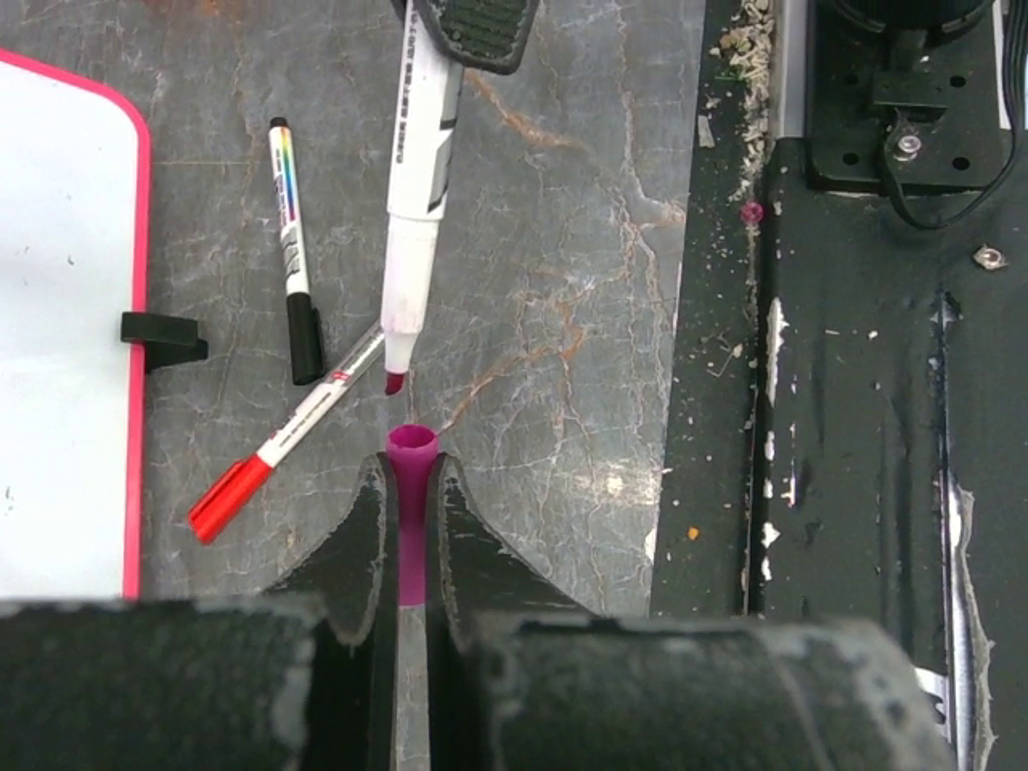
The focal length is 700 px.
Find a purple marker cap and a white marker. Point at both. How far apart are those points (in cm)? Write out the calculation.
Purple marker cap: at (413, 442), depth: about 14.3 cm
White marker: at (432, 76), depth: about 10.8 cm
Gap across the image: about 6.0 cm
Depth gap = 14.3 - 10.8 = 3.5 cm
Distance = sqrt(gap across the image^2 + depth gap^2) = sqrt(6.0^2 + 3.5^2) = 6.9 cm
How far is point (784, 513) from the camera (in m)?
0.26
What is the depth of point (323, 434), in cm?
29.8
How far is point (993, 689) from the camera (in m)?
0.22
